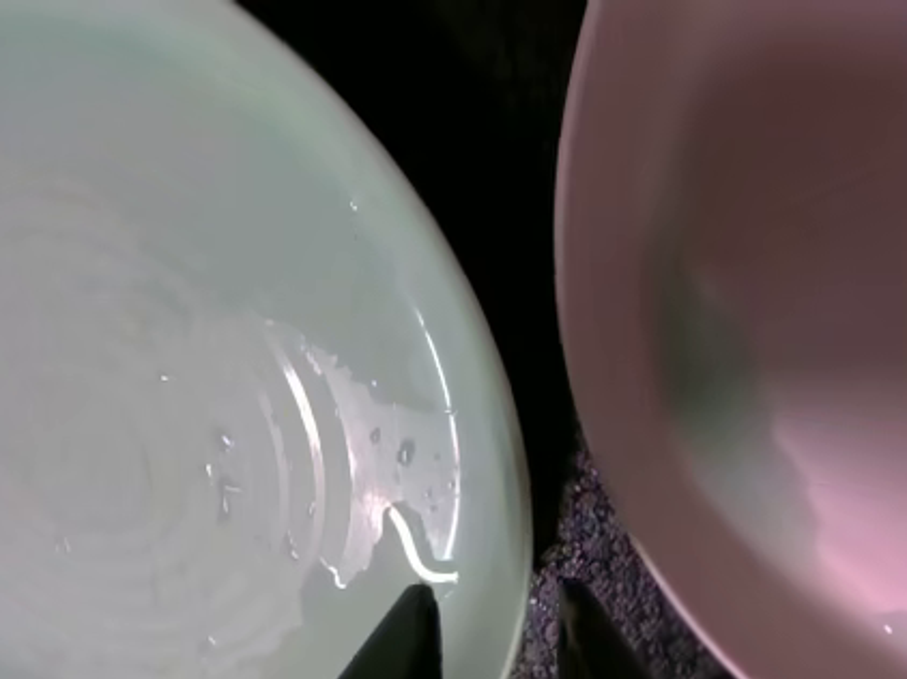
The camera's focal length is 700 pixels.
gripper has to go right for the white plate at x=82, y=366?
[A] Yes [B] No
B
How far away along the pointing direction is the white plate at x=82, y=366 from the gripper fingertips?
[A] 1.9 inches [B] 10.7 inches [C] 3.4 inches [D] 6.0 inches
A
